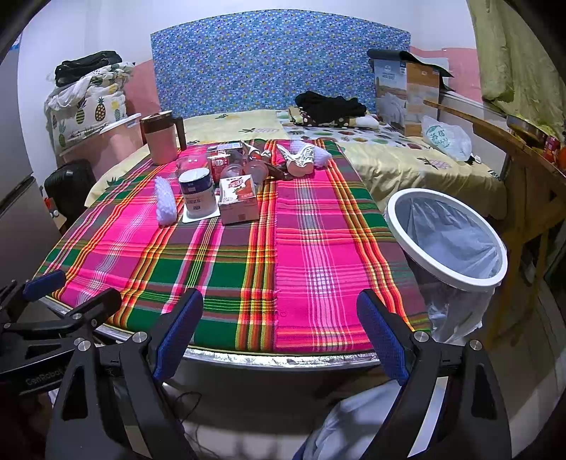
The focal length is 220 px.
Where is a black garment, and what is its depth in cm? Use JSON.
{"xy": [323, 109], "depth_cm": 105.1}
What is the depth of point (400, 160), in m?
0.703
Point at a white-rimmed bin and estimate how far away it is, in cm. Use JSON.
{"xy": [456, 257], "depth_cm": 32.1}
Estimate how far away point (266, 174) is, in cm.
35.8
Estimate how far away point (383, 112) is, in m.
1.219
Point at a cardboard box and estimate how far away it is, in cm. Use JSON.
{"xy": [238, 200], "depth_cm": 26.9}
